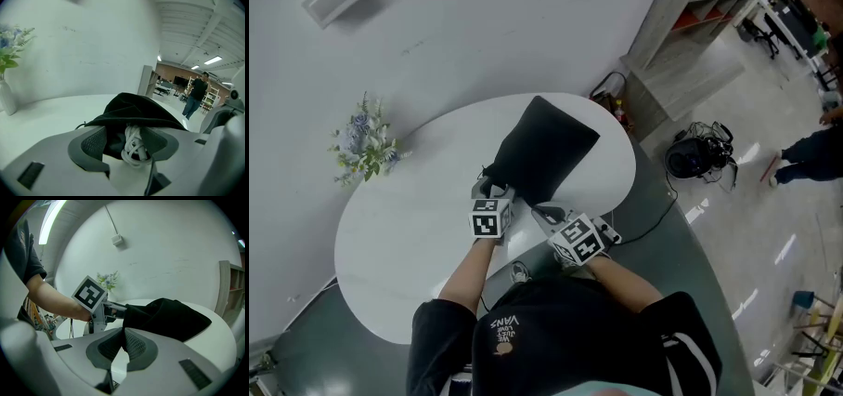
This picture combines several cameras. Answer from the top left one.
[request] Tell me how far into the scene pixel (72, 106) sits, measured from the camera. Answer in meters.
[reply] 0.229 meters
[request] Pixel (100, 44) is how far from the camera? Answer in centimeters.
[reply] 29.9 centimeters
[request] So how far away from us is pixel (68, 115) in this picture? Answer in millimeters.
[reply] 185 millimeters
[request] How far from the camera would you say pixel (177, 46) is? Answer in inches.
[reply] 79.5 inches
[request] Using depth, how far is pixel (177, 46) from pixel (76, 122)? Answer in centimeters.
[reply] 421.0 centimeters
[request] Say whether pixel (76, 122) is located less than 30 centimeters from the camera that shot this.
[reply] Yes
